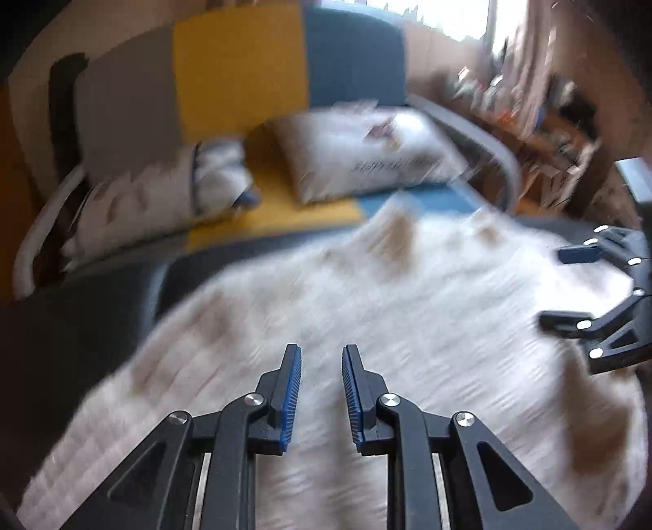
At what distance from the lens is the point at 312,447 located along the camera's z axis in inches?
3.99

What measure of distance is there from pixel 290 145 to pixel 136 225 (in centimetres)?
40.0

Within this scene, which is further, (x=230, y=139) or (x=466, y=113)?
(x=466, y=113)

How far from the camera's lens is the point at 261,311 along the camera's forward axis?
14.5 cm

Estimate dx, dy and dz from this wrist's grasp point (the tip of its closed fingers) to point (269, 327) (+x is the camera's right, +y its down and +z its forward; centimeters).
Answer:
(-2.9, -1.0, 0.9)

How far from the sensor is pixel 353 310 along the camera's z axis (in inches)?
5.95

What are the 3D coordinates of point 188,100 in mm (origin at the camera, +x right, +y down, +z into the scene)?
(-367, -508, 478)

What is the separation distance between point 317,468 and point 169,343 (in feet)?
0.360

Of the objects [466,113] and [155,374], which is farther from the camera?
[466,113]

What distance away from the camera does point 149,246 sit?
1.438 ft

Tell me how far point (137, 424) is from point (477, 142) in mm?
812

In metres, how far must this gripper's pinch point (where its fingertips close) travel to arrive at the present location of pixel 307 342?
0.010

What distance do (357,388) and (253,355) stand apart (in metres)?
0.067

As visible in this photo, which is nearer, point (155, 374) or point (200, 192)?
point (155, 374)

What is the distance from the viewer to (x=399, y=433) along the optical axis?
0.200 ft

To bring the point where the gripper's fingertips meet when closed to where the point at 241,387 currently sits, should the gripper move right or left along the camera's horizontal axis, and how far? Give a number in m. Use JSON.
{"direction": "left", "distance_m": 0.042}

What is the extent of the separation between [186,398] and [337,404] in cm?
8.2

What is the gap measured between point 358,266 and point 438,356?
81 millimetres

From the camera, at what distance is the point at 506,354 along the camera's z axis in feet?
0.436

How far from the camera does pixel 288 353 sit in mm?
108

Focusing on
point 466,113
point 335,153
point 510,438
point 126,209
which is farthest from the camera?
point 466,113

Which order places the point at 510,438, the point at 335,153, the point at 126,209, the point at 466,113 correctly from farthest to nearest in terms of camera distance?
the point at 466,113, the point at 335,153, the point at 126,209, the point at 510,438

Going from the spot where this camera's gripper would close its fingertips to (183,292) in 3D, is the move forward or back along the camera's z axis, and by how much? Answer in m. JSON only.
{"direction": "forward", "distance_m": 0.042}

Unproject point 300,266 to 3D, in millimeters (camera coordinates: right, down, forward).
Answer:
(-14, -12, 168)

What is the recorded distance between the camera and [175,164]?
441 millimetres

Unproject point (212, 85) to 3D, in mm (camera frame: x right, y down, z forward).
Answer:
(-298, -545, 474)

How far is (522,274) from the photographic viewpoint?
0.178 meters
